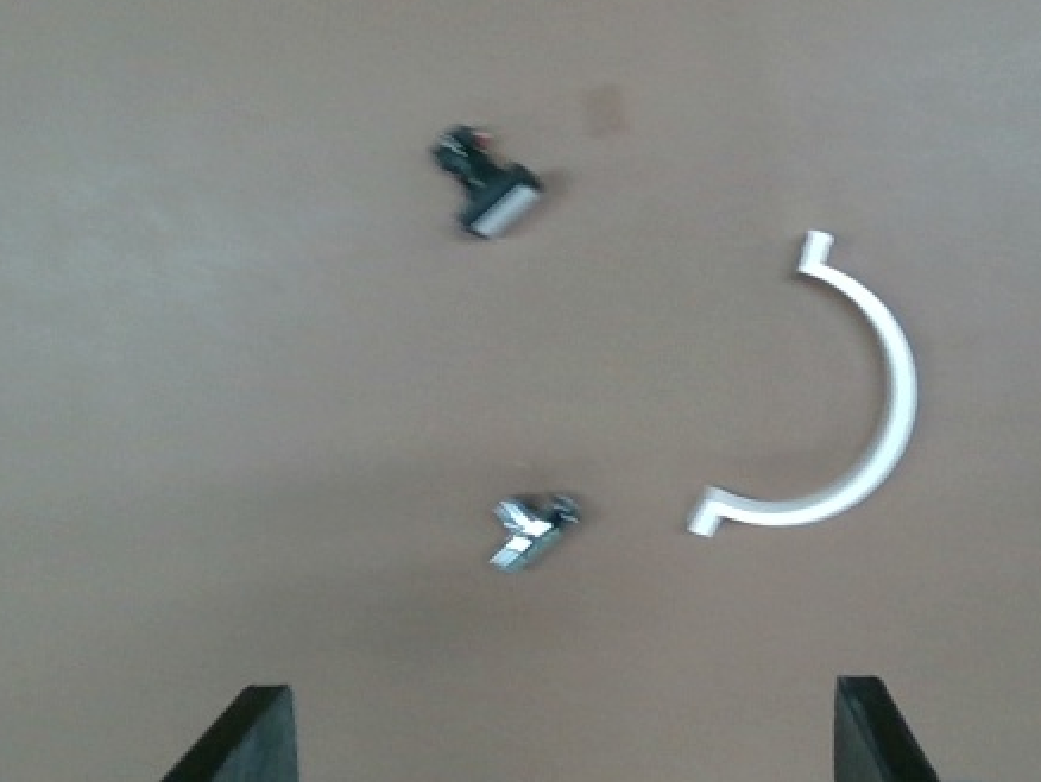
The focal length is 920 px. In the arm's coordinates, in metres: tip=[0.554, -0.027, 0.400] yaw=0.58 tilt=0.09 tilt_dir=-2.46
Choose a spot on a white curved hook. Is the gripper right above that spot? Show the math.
White curved hook: at (718, 505)
Going straight down, the gripper lands at: (671, 392)
Error right in the picture ≈ 0.029 m
Error up in the picture ≈ -0.068 m
Picture right, in the arm's axes = (cos(yaw), sin(yaw)) = (cos(0.58), sin(0.58)) = (0.836, 0.548)
Picture up, in the arm's axes = (-sin(yaw), cos(yaw)) = (-0.548, 0.836)
Move = error right × picture right + error up × picture up = 0.029 × (0.836, 0.548) + (-0.068) × (-0.548, 0.836) = (0.062, -0.041) m
New position = tip + move = (0.554, -0.027) + (0.062, -0.041) = (0.616, -0.068) m
Length of the move = √(0.062² + (-0.041)²) = 0.074 m
Lined up (within 0.02 m)? 0.074 ≥ 0.02, so no
